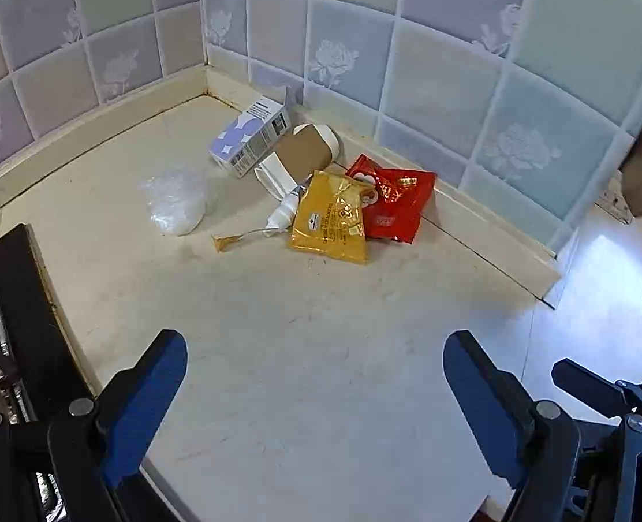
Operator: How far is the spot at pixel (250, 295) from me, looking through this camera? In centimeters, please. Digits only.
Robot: 28.1
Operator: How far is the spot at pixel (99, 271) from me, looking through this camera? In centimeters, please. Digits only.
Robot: 27.8
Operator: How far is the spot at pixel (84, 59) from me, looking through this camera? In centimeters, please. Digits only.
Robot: 30.0
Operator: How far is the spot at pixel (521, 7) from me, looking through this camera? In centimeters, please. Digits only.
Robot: 16.7
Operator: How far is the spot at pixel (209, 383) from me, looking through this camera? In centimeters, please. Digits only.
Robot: 23.5
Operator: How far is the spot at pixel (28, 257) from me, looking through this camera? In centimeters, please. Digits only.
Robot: 27.1
